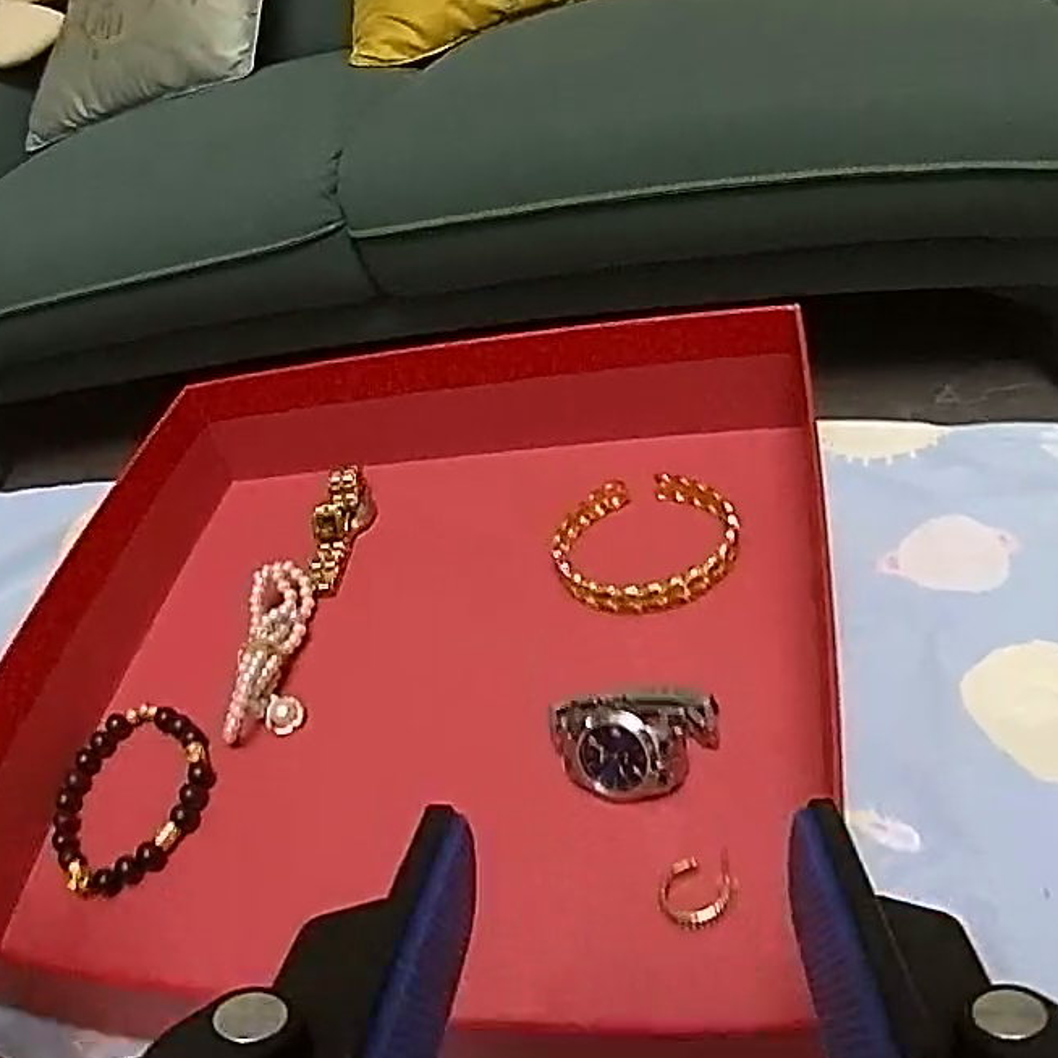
Prompt: If the gripper were directly over the gold clasp but should be over the wristwatch, which way should it shift to correct the error, right or left?
Response: Right.

Prompt: If x increases rightward in the image, is the image x of the wristwatch minus the image x of the gold clasp negative or positive?
Response: Positive.

Prompt: With columns numbered from the left edge, is the column shift that would bring the red tray at <13, 681> to the centre negative or positive?
Response: Positive.

